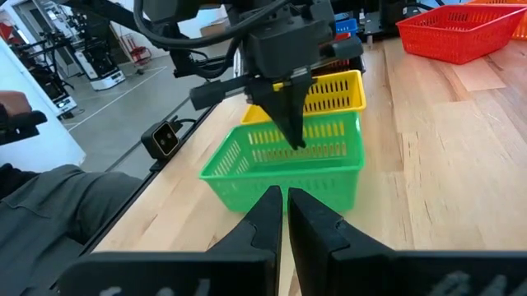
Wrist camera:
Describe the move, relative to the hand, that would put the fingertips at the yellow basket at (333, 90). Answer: My fingers reach the yellow basket at (333, 90) once I move 9.1 centimeters right, 0.3 centimeters up and 28.5 centimeters forward.
